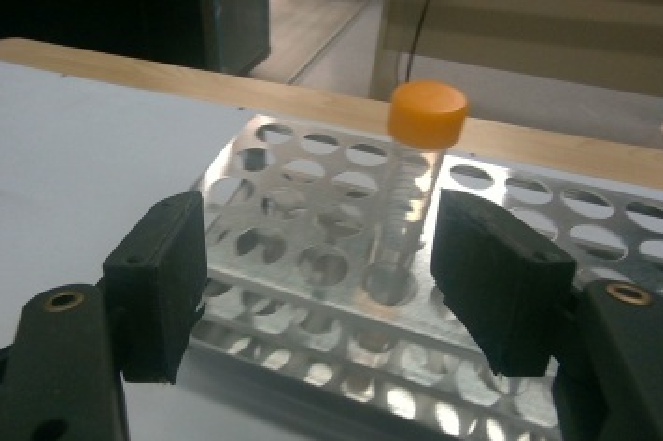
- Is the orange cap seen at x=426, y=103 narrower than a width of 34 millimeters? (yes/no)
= Yes.
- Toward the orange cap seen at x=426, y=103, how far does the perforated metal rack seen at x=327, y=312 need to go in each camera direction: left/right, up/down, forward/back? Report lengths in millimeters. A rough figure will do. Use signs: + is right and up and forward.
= (26, 59, -11)
